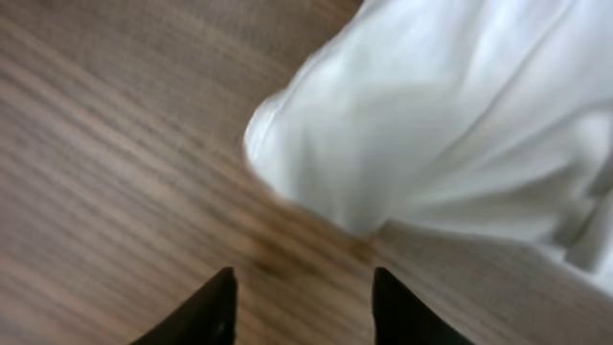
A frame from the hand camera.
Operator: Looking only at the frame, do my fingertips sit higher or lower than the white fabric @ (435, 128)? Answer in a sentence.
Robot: In the frame, the fingertips appear lower than the white fabric @ (435, 128).
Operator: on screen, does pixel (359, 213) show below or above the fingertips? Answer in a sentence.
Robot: Pixel (359, 213) appears above the fingertips in the photo.
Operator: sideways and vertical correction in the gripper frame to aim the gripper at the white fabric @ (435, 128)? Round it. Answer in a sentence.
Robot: Aligning the claw with the white fabric @ (435, 128) in the end effector's frame takes 4 cm to the right and 5 cm up.
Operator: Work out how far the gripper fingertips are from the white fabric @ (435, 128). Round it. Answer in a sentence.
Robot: The Euclidean distance from the gripper fingertips to the white fabric @ (435, 128) is 6 cm.
